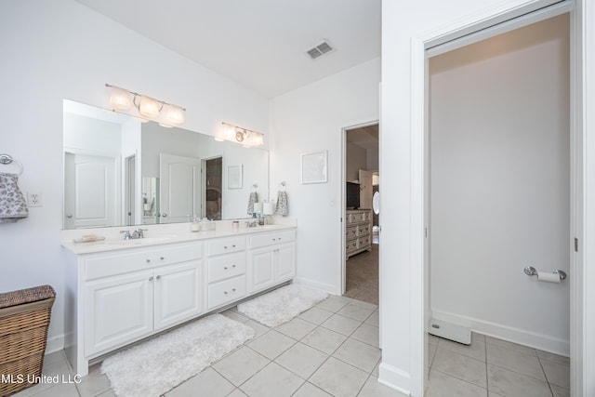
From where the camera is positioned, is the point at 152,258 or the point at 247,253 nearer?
the point at 152,258

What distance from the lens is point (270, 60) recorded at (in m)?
2.74

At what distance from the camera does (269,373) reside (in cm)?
158

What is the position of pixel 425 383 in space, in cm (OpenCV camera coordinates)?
(79, 114, 145)

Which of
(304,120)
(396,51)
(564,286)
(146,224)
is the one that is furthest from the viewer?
(304,120)

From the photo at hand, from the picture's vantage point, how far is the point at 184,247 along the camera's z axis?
209cm

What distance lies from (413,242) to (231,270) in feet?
5.94

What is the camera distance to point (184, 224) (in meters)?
2.66

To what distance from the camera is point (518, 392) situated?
1.42 m

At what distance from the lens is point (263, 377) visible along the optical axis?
1.54 metres

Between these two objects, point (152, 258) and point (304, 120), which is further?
point (304, 120)

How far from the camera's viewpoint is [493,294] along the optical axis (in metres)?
2.04

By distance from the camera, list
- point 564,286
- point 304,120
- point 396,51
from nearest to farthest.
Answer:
point 396,51, point 564,286, point 304,120

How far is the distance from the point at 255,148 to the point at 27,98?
2.22 m

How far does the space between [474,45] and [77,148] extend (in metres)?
3.52

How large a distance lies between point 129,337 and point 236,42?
280 centimetres

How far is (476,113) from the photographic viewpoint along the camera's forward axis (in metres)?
2.11

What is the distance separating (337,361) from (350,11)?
282 cm

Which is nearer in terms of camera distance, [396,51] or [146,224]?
[396,51]

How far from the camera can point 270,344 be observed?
191 centimetres

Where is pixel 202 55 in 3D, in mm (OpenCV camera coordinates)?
(-1063, -1598, 2635)

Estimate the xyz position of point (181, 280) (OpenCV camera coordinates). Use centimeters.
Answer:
(-101, 71, 206)

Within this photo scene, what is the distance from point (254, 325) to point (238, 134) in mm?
2324
